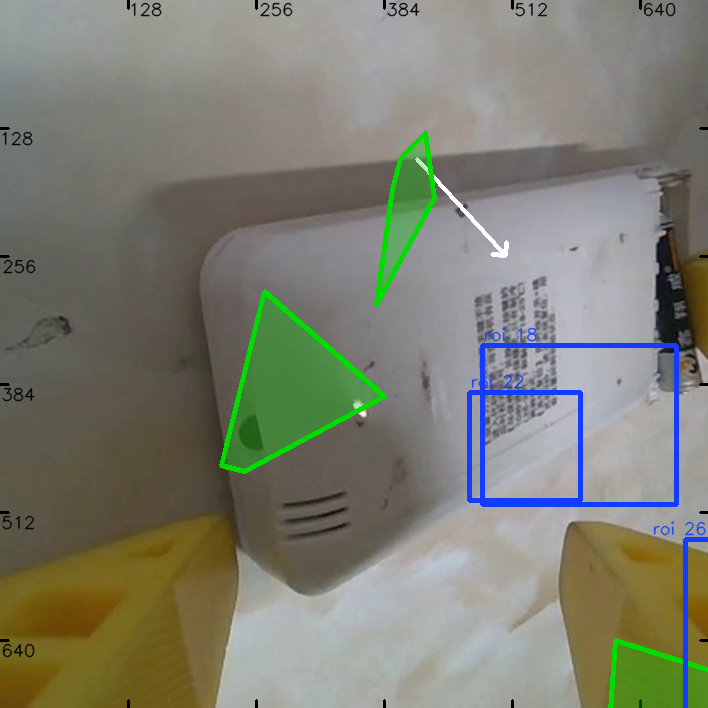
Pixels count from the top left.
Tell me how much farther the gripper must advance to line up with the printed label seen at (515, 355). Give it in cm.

~2.8 cm

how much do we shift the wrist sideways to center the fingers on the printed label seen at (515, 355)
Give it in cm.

1.9 cm to the right

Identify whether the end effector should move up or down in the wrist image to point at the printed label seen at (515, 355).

up

